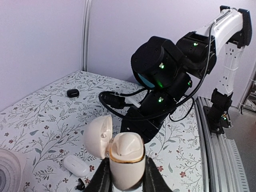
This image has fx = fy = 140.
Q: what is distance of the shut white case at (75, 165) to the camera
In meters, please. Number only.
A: 0.256
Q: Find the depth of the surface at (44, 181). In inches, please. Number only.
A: 8.6
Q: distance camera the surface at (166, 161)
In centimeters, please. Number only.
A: 32.2
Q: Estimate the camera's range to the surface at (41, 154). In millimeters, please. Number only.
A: 281
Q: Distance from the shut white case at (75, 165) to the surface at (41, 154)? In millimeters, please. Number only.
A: 111
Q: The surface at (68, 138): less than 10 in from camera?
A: nope
